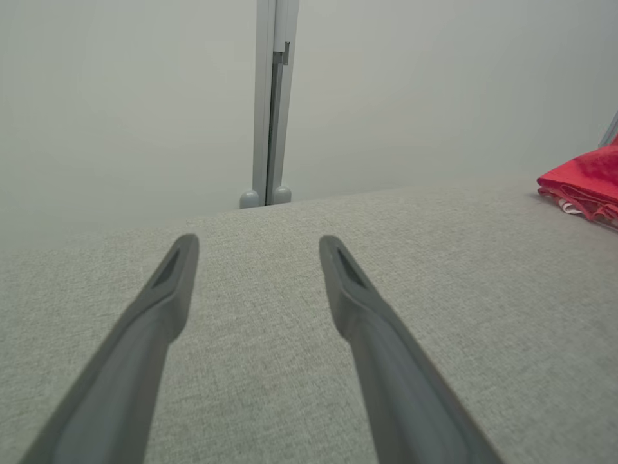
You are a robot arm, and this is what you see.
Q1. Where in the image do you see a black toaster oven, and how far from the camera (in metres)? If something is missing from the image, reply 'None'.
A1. None

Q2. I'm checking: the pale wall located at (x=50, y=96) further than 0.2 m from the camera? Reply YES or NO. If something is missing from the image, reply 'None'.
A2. YES

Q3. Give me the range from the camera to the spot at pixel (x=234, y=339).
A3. 0.171 m

